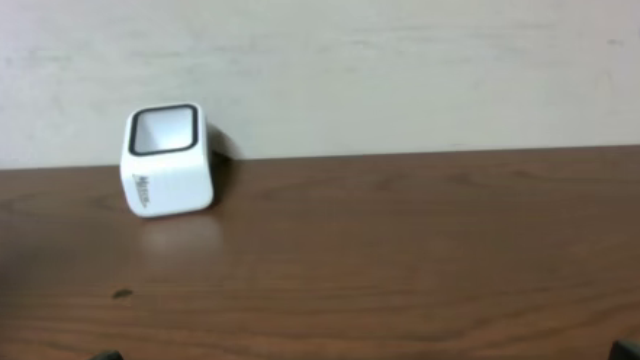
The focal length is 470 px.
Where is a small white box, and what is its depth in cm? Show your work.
Position in the image: (164, 156)
Edges: (121, 165), (207, 155)
Size in pixels = sqrt((207 - 121)**2 + (165 - 155)**2) = 87 px
Actual size ~ 8.5 cm
Depth = focal length * actual size / size in pixels = 470 * 8.5 / 87 = 45.9 cm
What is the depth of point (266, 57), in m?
0.546
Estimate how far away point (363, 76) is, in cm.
55.4
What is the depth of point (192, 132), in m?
0.505
